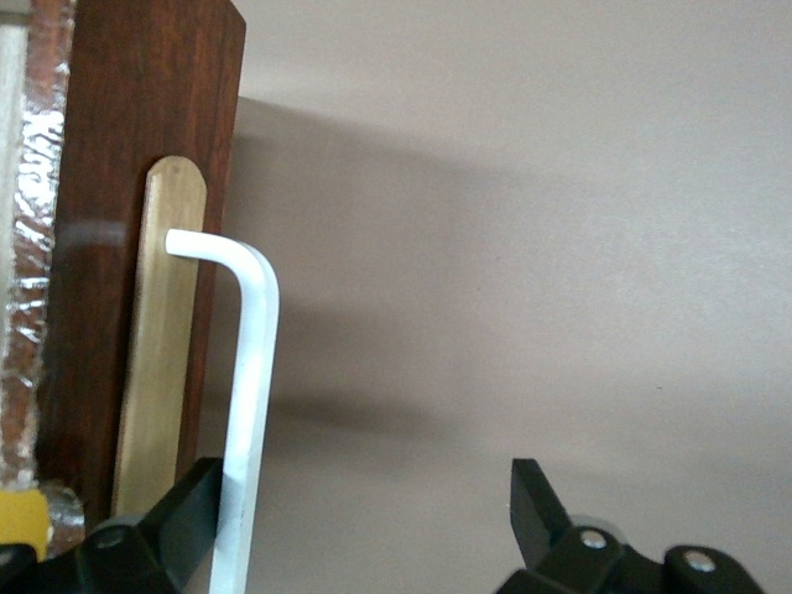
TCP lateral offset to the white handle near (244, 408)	0.035 meters to the left
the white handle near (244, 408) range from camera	0.138 meters
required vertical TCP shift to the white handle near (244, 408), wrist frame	0.034 meters up
